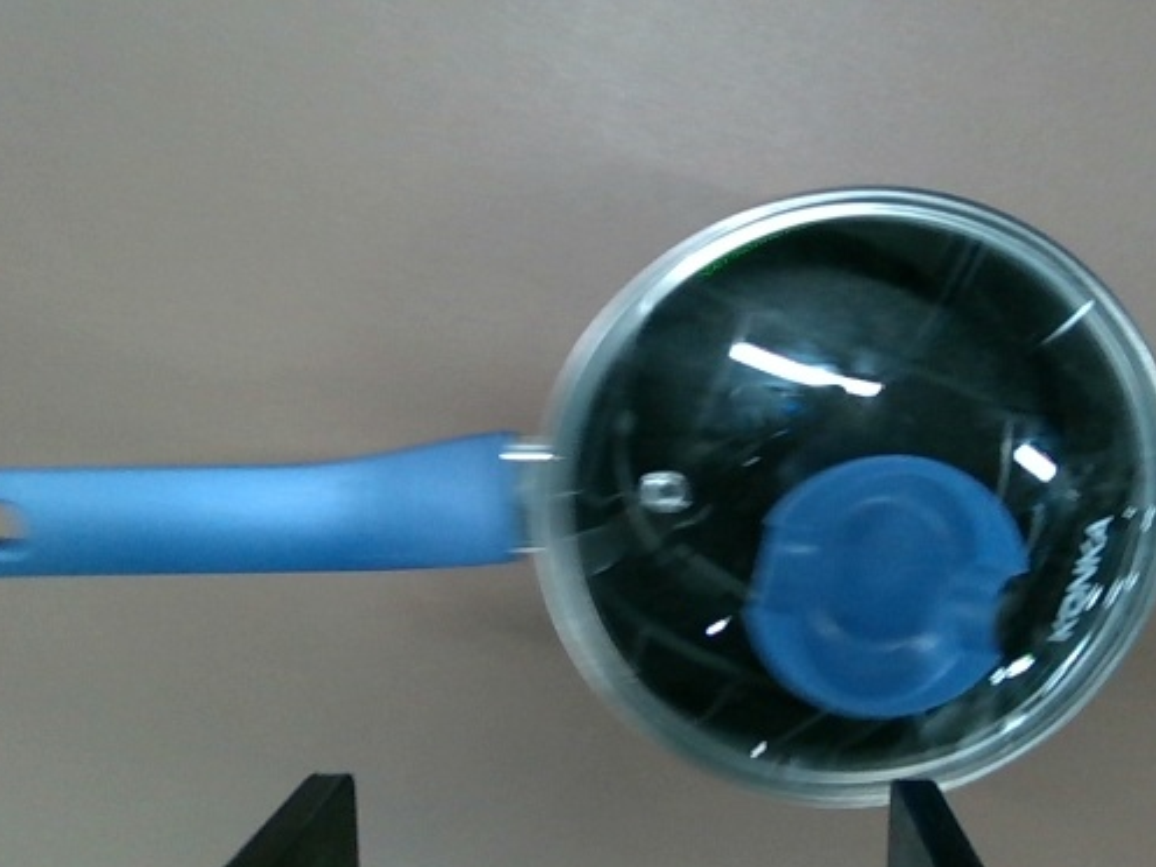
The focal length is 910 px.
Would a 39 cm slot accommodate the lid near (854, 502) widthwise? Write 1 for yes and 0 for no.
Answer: 1
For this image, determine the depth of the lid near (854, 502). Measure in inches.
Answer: 8.4 in.
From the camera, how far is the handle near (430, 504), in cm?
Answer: 24.4 cm.
